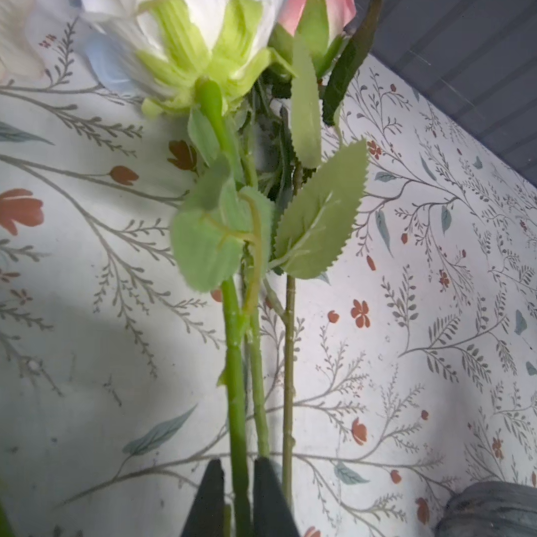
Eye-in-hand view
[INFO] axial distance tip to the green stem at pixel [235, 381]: 2 cm
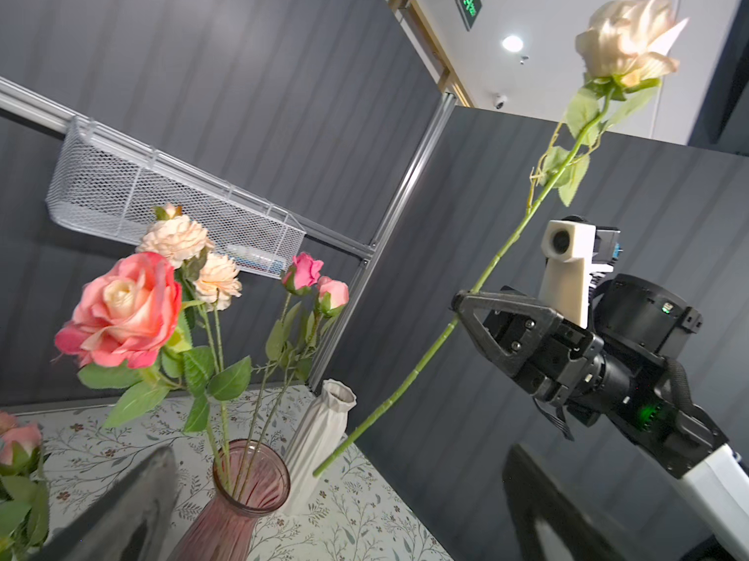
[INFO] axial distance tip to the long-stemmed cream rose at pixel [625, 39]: 24 cm
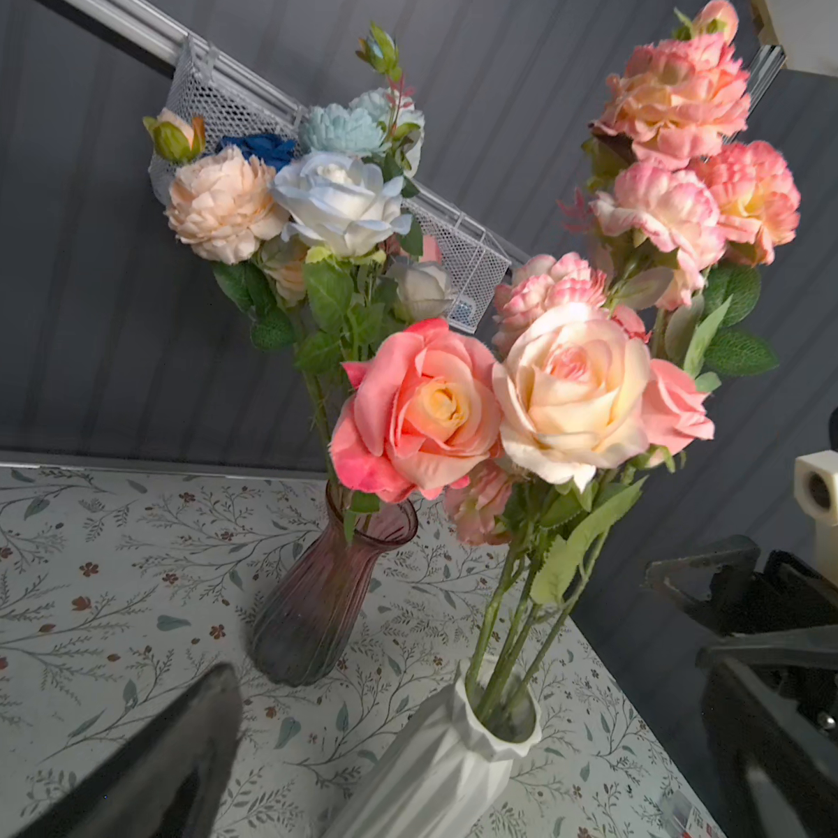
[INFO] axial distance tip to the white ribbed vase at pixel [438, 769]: 12 cm
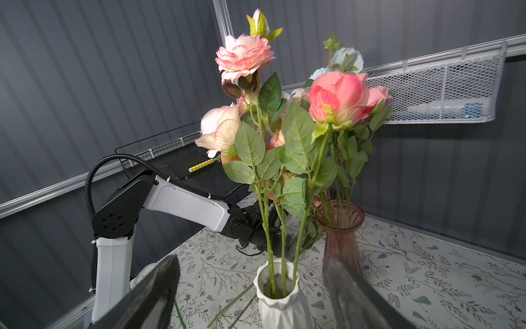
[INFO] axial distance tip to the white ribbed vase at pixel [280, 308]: 8 cm
